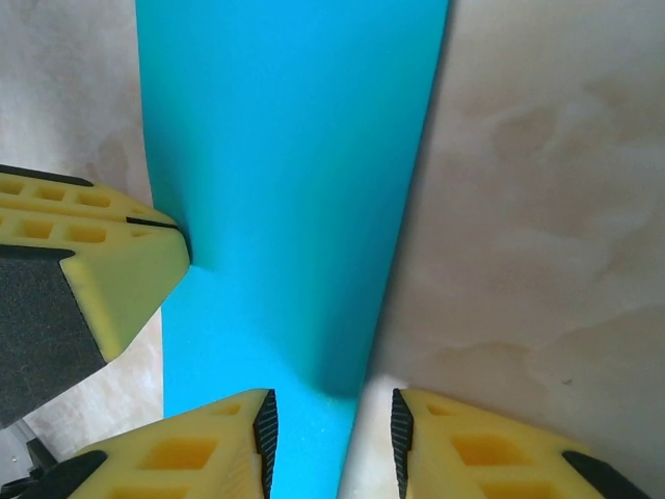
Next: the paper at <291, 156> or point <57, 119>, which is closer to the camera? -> The paper at <291, 156>
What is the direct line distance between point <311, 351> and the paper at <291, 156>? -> 0.051 metres
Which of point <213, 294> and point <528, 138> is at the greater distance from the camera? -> Point <213, 294>
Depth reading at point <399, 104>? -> 0.076 metres
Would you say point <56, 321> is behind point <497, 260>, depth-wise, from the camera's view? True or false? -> True
